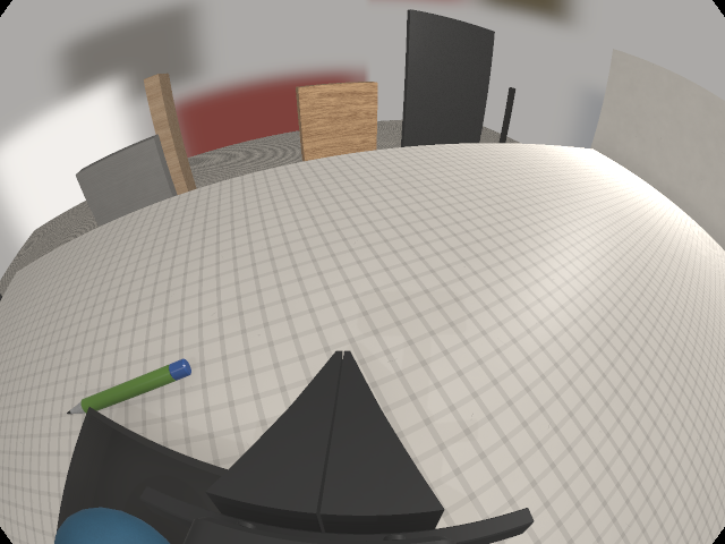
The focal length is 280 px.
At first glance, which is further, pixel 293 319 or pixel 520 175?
pixel 520 175

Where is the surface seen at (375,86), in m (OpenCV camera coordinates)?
(0.095, -1.353, 1.700)

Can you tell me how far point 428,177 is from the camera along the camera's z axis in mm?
357

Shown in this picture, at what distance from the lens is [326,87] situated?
5.202 feet

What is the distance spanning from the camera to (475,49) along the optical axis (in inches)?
58.23

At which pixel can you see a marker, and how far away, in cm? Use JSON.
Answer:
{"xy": [135, 387], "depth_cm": 12.6}

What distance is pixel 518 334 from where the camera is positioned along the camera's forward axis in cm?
17.3

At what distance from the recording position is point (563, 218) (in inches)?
11.67

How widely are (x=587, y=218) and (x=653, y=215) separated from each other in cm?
30.9

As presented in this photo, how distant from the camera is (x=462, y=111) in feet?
6.021

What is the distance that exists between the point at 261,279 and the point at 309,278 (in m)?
0.041

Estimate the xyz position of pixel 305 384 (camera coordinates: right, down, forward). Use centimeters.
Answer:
(-3.4, 6.6, 15.1)

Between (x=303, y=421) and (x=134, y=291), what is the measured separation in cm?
23.4

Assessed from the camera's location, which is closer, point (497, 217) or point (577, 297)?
point (577, 297)

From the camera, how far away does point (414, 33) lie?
1295 mm

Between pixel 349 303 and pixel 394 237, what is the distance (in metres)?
0.088

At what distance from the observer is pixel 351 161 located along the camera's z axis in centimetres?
39.6

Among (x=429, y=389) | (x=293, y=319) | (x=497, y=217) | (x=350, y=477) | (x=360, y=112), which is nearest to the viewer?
(x=350, y=477)
